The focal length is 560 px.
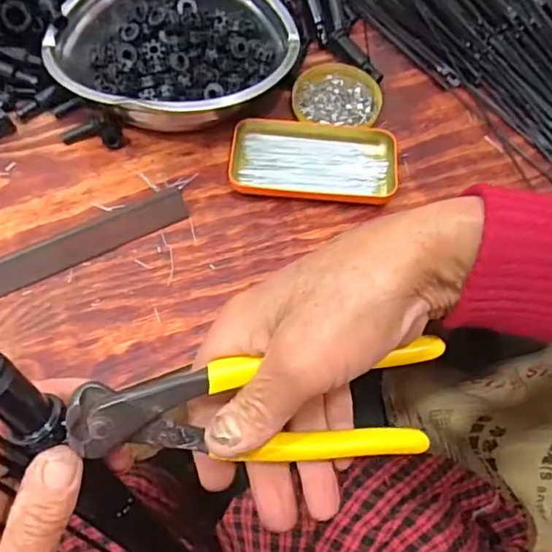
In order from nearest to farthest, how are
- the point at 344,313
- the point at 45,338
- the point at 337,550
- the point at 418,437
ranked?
the point at 344,313, the point at 418,437, the point at 45,338, the point at 337,550

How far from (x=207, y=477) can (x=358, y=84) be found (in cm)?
42.4

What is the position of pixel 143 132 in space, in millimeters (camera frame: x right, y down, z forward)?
(-123, -133, 520)

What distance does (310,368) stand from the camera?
209 millimetres

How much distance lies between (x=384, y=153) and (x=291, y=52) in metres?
0.123

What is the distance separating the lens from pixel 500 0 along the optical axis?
58.1 cm

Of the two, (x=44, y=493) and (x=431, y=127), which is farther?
(x=431, y=127)

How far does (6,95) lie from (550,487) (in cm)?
74.1

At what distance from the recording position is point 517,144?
21.07 inches

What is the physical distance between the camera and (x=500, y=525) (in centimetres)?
66.6

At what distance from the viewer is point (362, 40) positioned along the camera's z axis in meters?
0.593

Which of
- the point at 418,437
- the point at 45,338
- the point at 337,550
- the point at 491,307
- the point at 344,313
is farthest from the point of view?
the point at 337,550

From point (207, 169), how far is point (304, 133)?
0.098 metres

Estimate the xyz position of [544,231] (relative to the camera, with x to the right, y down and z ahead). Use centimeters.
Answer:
(10.2, -1.7, 21.3)

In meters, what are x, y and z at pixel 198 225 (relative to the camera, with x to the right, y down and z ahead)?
(-0.066, -0.043, 0.479)

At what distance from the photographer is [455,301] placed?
229 millimetres

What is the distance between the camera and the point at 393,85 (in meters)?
0.564

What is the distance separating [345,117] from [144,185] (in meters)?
0.200

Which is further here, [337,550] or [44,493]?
[337,550]

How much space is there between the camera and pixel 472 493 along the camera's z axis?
628 millimetres

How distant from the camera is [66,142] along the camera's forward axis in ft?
1.699

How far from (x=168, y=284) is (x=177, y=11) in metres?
0.272

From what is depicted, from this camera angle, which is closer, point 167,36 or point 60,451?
point 60,451
